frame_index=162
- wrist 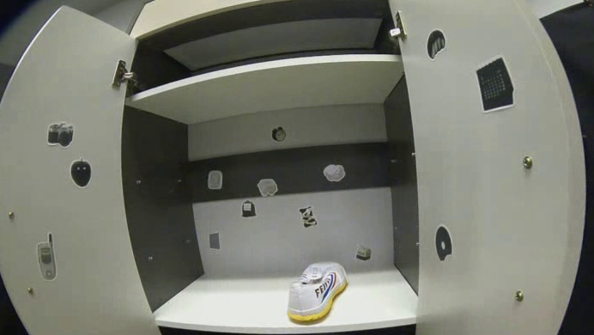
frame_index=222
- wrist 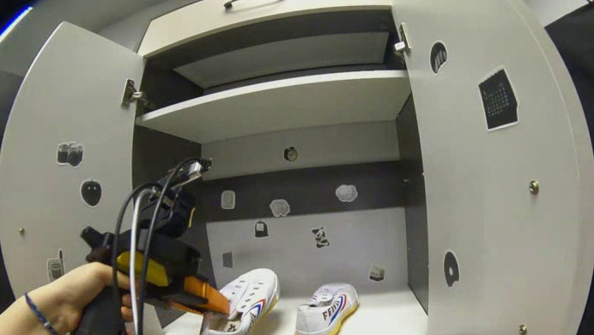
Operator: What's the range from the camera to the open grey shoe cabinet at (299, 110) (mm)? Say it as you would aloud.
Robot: Five hundred sixty-six millimetres.
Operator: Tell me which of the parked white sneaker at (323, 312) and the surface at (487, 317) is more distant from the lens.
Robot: The parked white sneaker at (323, 312).
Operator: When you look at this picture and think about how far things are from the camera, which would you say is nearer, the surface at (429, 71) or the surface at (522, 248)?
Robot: The surface at (522, 248).
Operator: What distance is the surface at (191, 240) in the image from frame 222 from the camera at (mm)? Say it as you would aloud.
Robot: Six hundred twenty-eight millimetres.
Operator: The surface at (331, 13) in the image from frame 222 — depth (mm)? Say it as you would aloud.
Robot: Four hundred sixty-one millimetres.
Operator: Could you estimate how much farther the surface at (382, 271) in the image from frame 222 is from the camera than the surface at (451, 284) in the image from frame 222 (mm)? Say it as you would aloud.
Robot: Three hundred sixty millimetres.
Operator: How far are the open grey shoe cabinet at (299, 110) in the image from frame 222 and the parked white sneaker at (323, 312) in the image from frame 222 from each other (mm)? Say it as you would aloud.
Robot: Four hundred forty-one millimetres.
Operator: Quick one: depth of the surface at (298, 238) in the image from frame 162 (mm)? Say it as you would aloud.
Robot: Six hundred fifty-nine millimetres.
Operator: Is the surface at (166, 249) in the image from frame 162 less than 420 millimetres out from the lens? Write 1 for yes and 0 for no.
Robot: 0
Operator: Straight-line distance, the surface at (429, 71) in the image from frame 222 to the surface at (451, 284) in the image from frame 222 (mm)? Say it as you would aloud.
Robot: Two hundred eighty-three millimetres.
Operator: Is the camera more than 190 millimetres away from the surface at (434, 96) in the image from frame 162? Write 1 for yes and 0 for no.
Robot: 1
